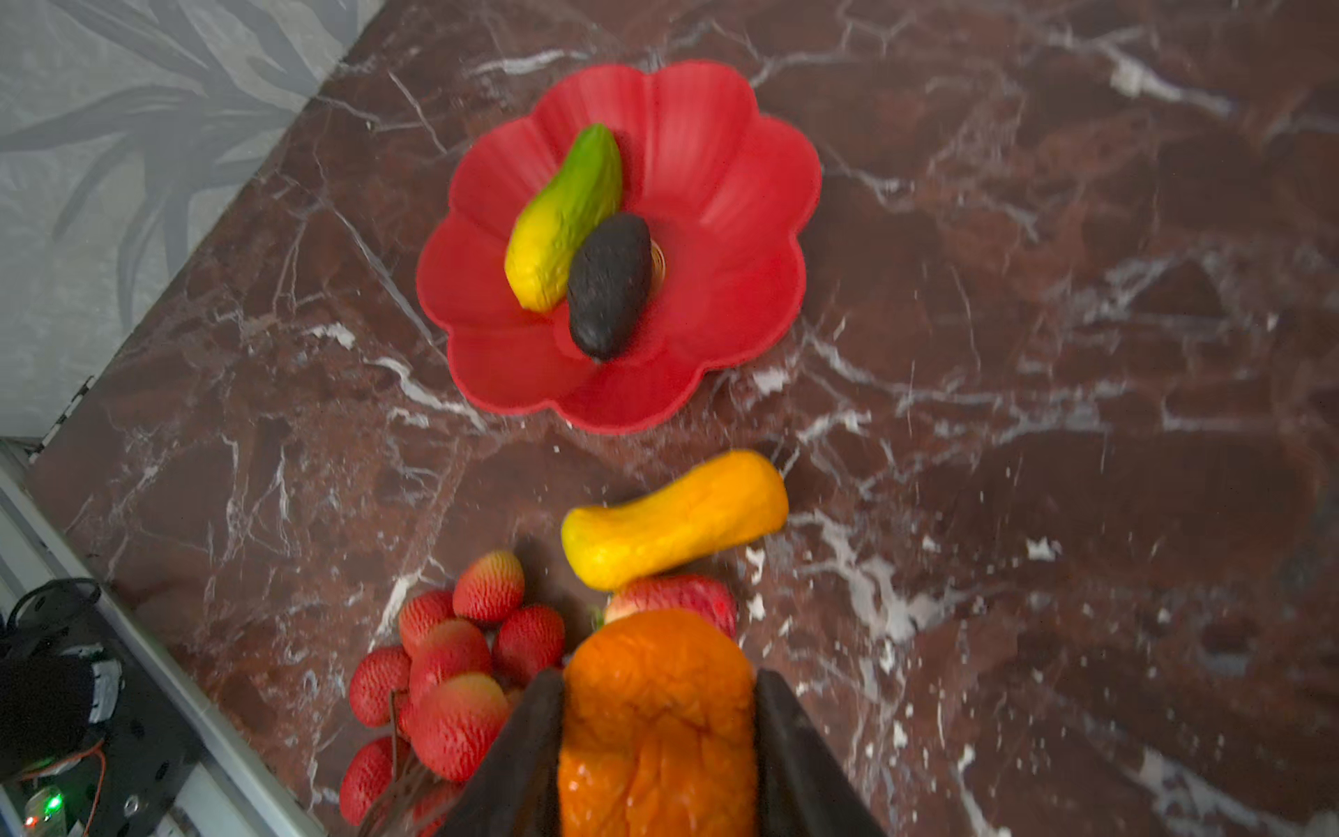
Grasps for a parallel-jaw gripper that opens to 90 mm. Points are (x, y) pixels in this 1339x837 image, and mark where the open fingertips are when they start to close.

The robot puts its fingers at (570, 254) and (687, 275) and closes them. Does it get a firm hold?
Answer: No

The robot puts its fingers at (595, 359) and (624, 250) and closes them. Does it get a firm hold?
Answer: No

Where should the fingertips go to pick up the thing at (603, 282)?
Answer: [[559, 294], [673, 294]]

